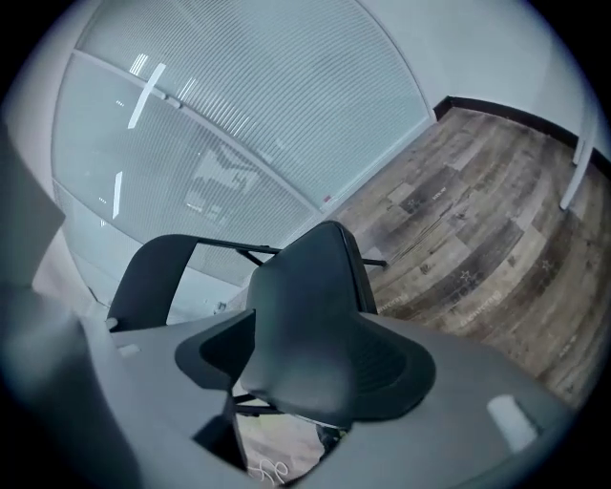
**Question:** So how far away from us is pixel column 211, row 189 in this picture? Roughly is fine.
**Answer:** Approx. 78 cm

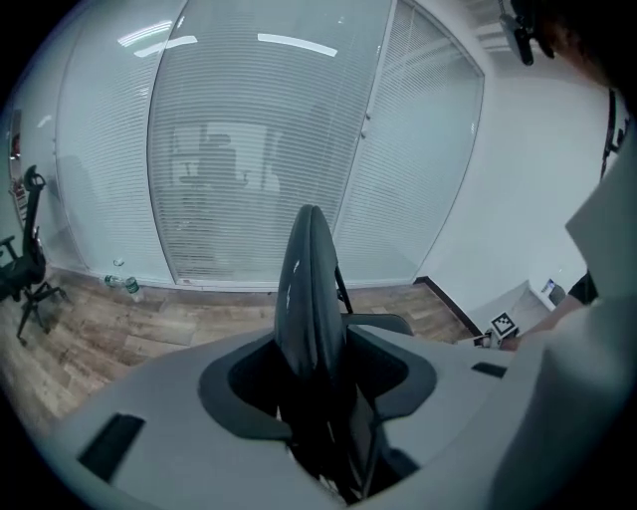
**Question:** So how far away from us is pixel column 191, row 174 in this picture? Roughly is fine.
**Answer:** Approx. 59 cm

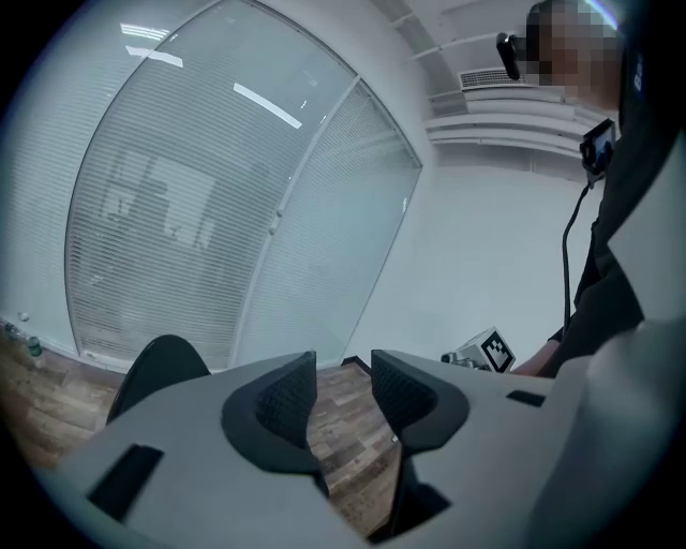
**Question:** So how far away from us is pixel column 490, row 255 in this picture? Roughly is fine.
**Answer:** Approx. 125 cm

